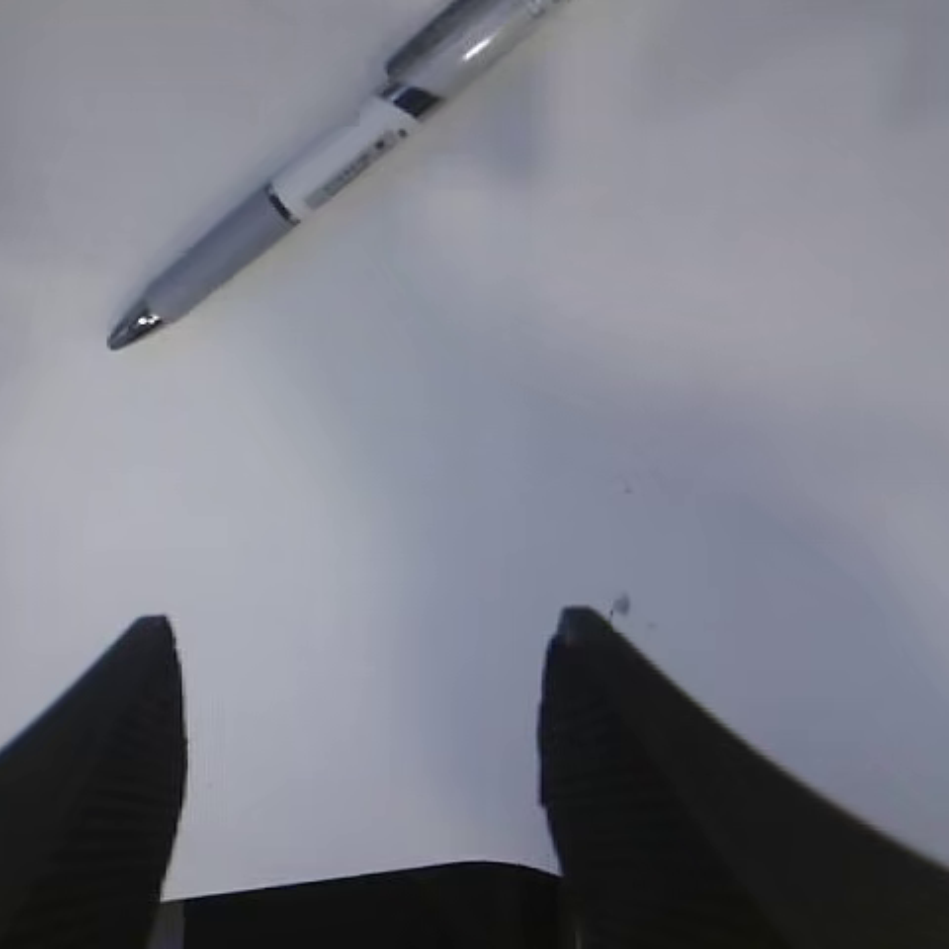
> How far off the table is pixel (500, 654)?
0.0 cm
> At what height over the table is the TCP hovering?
11.9 cm
